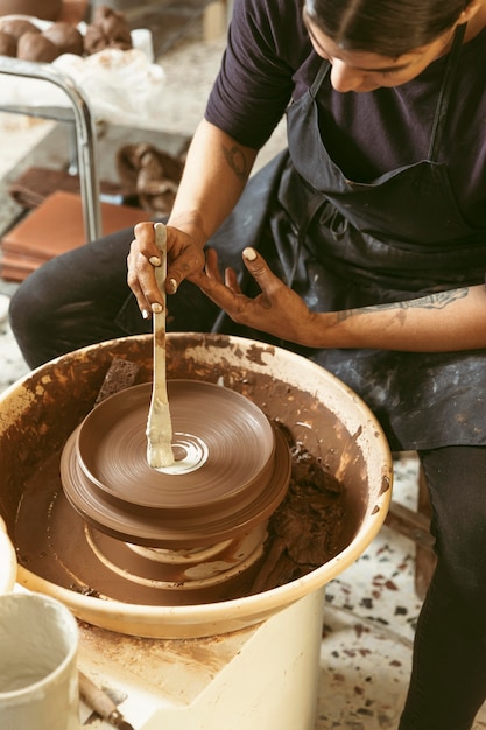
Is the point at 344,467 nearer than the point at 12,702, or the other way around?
the point at 12,702

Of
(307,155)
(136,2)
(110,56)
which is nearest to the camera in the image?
(307,155)

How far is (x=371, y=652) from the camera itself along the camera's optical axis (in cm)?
192

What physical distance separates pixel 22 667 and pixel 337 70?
2.96 ft

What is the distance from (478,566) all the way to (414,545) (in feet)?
2.83

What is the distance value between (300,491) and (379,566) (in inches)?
25.7

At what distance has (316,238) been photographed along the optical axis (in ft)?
5.74

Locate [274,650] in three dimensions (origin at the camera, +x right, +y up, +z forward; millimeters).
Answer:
(49, -447, 1319)

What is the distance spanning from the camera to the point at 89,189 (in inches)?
101

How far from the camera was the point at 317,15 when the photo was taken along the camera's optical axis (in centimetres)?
113

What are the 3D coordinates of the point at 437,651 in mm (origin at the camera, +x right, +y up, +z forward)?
(335, -492, 1447)

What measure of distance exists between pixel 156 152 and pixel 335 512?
2119 mm

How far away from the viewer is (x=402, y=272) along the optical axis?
1.65 metres

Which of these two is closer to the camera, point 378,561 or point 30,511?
point 30,511

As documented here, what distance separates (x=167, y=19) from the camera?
4082 mm

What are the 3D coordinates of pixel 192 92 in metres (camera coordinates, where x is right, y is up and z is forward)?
(-0.27, 1.45, 4.47)

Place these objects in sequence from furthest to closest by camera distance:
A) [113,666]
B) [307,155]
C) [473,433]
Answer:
[307,155] → [473,433] → [113,666]

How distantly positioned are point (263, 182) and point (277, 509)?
74 cm

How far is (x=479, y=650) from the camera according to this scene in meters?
1.41

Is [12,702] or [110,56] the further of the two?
[110,56]

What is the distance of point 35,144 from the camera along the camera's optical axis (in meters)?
3.90

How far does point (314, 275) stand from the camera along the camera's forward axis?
1.74 meters

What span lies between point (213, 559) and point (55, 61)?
72.7 inches
